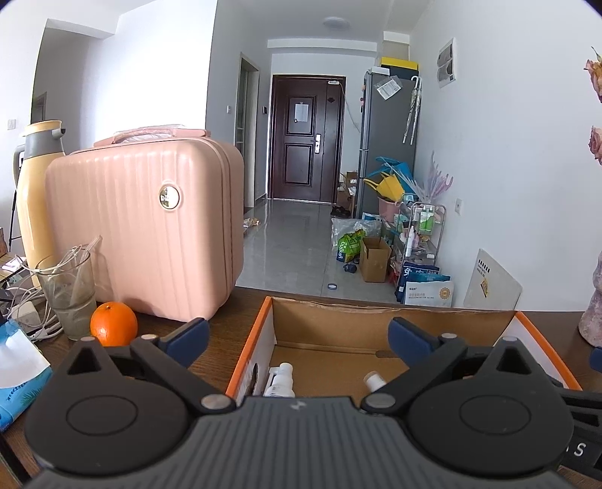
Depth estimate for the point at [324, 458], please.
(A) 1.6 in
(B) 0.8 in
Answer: A
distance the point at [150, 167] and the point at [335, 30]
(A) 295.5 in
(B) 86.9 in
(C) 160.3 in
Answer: C
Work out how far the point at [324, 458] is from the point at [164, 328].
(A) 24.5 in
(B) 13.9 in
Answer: B
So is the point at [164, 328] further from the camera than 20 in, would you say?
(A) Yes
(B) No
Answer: B
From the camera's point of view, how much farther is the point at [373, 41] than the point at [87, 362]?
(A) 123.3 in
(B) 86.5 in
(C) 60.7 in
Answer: A
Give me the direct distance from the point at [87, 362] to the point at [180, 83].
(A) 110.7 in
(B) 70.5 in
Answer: A
